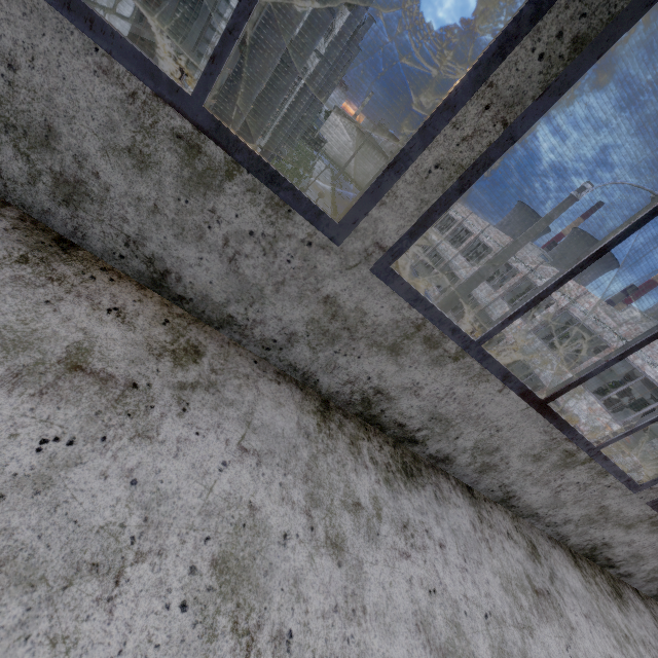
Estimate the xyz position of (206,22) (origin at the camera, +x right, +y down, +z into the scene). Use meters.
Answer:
(-2.39, -5.97, 6.40)

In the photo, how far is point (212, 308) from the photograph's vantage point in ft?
5.73

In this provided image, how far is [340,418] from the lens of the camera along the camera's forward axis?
2.05 m

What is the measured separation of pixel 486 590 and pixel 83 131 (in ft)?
9.93

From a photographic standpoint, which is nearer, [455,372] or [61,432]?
[61,432]

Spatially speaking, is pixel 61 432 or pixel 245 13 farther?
pixel 245 13

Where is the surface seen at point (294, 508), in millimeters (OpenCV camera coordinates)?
(-146, 763, 1398)

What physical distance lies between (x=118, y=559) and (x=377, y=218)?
1.51 meters

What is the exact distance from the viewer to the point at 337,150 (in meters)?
67.6

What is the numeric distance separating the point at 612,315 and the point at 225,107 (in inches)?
781

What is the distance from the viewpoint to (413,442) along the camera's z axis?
2332 millimetres

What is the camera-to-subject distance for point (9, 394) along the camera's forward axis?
0.99 meters

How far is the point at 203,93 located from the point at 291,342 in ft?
3.88

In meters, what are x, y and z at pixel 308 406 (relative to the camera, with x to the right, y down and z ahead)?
(-0.12, 0.45, 1.92)

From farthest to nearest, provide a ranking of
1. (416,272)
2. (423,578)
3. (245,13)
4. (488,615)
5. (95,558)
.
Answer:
1. (416,272)
2. (488,615)
3. (423,578)
4. (245,13)
5. (95,558)

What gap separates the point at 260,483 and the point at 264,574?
1.03ft

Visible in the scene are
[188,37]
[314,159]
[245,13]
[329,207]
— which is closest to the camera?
[245,13]

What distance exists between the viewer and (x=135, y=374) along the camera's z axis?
131 centimetres

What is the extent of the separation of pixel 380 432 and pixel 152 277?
169cm

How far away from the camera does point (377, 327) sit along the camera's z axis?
71.2 inches

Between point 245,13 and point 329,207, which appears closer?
point 245,13

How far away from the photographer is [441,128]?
130 centimetres

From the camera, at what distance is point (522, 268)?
77.7 feet
